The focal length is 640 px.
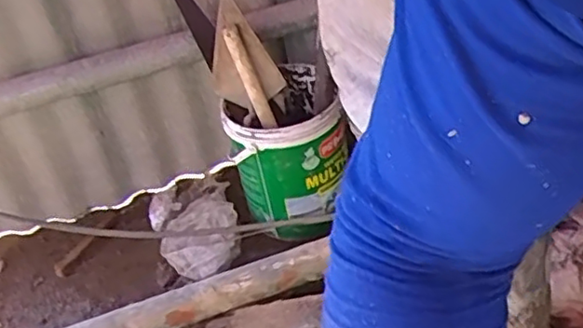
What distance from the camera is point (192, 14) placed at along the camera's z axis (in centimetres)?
84.6

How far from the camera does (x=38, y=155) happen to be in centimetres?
88.6

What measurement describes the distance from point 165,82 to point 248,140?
0.166m

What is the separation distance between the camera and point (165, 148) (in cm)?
100.4

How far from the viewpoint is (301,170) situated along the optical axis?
851 mm

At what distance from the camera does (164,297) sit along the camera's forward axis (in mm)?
777

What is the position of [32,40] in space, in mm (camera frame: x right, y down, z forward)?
(-339, -161, 825)

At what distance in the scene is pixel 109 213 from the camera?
1013 millimetres

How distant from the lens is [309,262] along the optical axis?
32.08 inches

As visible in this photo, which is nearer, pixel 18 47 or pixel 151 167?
pixel 18 47

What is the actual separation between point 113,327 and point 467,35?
2.088 feet

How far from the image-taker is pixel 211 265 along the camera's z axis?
874 mm

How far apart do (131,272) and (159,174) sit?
18.7cm

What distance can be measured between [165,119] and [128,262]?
0.218m

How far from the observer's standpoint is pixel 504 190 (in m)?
0.284

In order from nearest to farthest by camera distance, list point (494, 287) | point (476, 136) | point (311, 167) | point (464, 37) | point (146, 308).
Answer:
point (464, 37)
point (476, 136)
point (494, 287)
point (146, 308)
point (311, 167)

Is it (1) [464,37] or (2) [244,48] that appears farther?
(2) [244,48]

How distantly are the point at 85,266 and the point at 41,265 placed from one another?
6.8 cm

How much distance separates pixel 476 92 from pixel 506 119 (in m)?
0.016

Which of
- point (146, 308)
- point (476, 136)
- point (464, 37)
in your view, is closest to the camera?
point (464, 37)

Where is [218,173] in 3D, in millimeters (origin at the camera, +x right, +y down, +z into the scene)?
(-121, 16, 1051)

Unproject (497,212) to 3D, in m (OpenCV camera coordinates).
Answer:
(0.096, 0.023, 0.296)

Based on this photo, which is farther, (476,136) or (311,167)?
(311,167)
